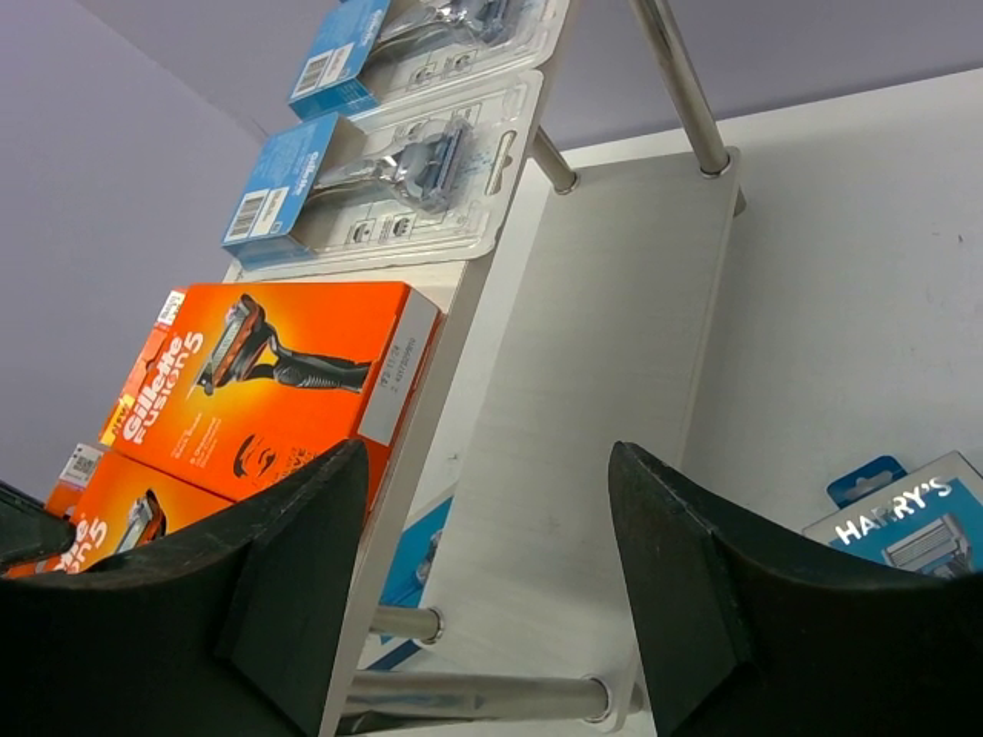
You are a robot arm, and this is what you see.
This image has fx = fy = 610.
<question>In the photo, is the blue box at [919, 525] right or left of the orange box at [261, 375]?</question>
<answer>Right.</answer>
<question>So, are my fingers currently left of the blue-and-white box at [268, 231]?</question>
<answer>No.</answer>
<question>What is the depth of the orange box at [261, 375] relative to the blue box at [919, 525], as seen from the camera: closer or farther?</question>
<answer>Closer.</answer>
